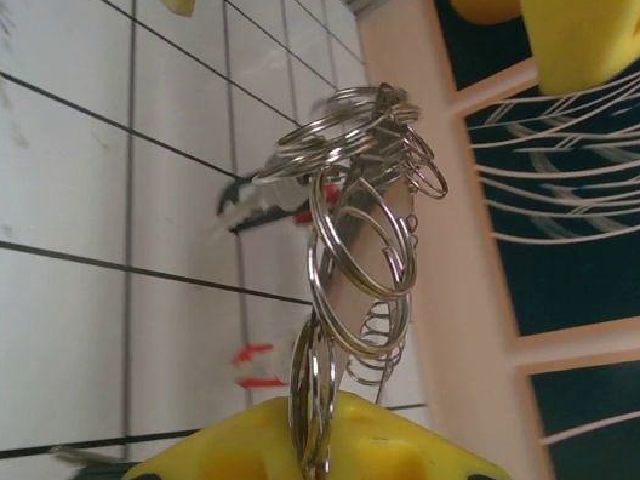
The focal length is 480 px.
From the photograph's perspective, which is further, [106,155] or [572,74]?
[106,155]

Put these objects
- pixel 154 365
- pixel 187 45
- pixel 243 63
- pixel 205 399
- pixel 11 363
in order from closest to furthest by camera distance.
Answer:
pixel 11 363, pixel 154 365, pixel 205 399, pixel 187 45, pixel 243 63

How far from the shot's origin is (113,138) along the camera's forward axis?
0.310 meters

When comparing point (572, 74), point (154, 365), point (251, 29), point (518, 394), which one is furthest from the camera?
point (518, 394)

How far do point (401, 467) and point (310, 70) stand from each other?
1.858ft

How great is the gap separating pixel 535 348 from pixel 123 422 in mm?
466

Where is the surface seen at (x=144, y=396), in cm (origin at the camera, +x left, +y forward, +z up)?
(10.2, 27.3, -9.2)

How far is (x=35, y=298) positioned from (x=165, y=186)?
0.124m

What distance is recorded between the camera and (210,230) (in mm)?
359

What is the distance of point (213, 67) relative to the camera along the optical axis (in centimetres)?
42.5

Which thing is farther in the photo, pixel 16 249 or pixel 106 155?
pixel 106 155

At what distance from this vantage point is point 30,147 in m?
0.262

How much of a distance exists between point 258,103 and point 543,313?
0.397 metres

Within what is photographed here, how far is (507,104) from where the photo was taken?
0.645 metres

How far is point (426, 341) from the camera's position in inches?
24.59

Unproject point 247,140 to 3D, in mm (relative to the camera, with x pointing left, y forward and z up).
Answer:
(66, 434, 91)

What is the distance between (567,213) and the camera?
0.571m

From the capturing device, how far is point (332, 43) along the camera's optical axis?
26.25 inches

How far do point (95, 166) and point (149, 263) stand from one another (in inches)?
2.71

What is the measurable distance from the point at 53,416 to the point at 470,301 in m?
0.500

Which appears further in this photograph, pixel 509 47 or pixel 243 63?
pixel 509 47

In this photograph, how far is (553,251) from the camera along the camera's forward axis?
0.570m

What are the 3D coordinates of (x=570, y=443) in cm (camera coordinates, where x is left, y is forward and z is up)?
(-26.8, 51.5, -21.8)
